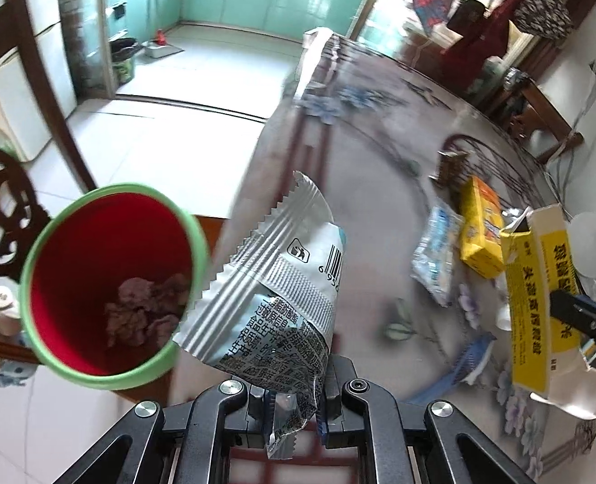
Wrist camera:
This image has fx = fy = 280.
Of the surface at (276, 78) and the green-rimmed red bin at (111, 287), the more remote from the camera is the surface at (276, 78).
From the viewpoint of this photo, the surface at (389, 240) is 270 millimeters away.
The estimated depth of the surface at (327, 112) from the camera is 345 millimeters.
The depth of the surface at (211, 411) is 66 millimeters.
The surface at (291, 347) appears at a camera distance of 67 millimeters.
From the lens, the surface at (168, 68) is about 1485 millimeters away.
